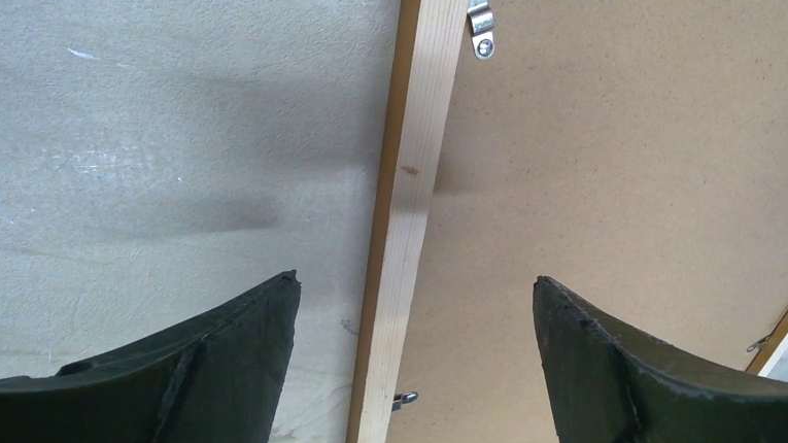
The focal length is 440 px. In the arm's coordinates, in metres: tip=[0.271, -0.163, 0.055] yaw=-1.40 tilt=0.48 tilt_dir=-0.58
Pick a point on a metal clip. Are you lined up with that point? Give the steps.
Metal clip: at (480, 14)
Going straight down, the gripper lands at: (394, 238)
Gap right in the image ≈ 0.034 m
Gap up in the image ≈ 0.079 m
Image right, in the arm's axes = (cos(yaw), sin(yaw)) = (cos(-1.40), sin(-1.40)) = (0.170, -0.985)
Image up, in the arm's axes = (-sin(yaw), cos(yaw)) = (0.985, 0.170)
Move = gap right · image right + gap up · image up = 0.034 · (0.170, -0.985) + 0.079 · (0.985, 0.170) = (0.084, -0.020) m
Goal = tip + move = (0.271, -0.163) + (0.084, -0.020) = (0.355, -0.183) m
Length of the move = √(0.084² + (-0.020)²) = 0.086 m
Lined up (within 0.02 m)? 0.086 ≥ 0.02, so no
